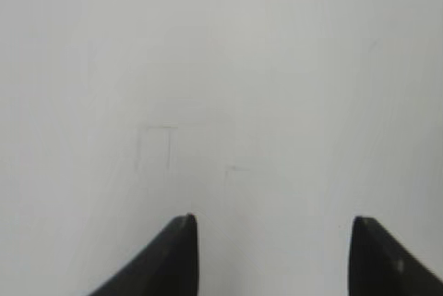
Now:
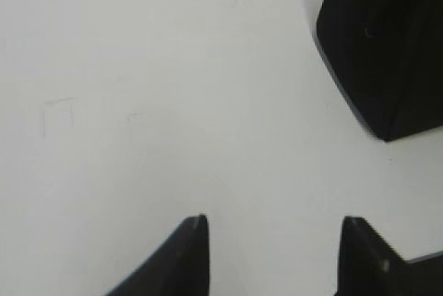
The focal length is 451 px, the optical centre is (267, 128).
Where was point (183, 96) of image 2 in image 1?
[289, 160]
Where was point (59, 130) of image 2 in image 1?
[152, 164]
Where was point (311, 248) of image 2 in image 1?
out of view
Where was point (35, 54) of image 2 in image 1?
[143, 60]
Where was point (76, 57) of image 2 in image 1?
[184, 77]
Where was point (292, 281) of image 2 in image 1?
out of view
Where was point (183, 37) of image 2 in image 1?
[303, 82]
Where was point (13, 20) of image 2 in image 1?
[126, 11]
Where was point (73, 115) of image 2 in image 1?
[169, 149]
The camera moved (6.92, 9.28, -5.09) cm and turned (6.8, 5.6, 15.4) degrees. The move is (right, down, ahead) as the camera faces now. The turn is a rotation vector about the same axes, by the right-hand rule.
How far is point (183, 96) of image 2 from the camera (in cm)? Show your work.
Match in image 1: (289, 160)
Lens distortion: small
Without the rotation = (289, 160) rotated by (-6.8, -5.6, -15.4) degrees = (260, 213)
Disparity in y = 213 - 96 = 117 px
Pixels from centre = 213 - 128 = 85 px
Depth = (focal length × move down - pixels from centre × move ahead) / disparity = (451 × 9.28 - 85 × (-5.09)) / 117 = (4185.28 - (-432.65)) / 117 = 4617.93 / 117 = 39.5 cm
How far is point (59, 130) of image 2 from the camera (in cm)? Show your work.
Match in image 1: (152, 164)
Lens distortion: small
Without the rotation = (152, 164) rotated by (-6.8, -5.6, -15.4) degrees = (123, 257)
Disparity in y = 257 - 130 = 127 px
Pixels from centre = 257 - 128 = 129 px
Depth = (focal length × move down - pixels from centre × move ahead) / disparity = (451 × 9.28 - 129 × (-5.09)) / 127 = (4185.28 - (-656.61)) / 127 = 4841.89 / 127 = 38.1 cm
